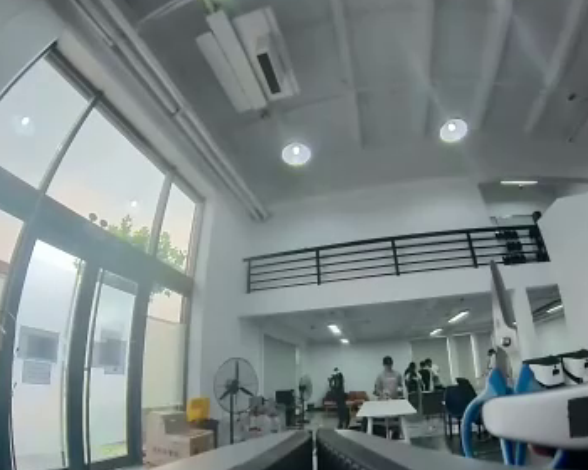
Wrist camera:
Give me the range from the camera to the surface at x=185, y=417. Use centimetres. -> about 242 cm
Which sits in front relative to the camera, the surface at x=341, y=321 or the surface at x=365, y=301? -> the surface at x=365, y=301
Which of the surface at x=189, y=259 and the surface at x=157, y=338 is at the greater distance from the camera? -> the surface at x=189, y=259
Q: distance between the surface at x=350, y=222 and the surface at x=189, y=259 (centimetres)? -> about 298 cm
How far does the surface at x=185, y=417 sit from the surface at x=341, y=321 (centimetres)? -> about 351 cm
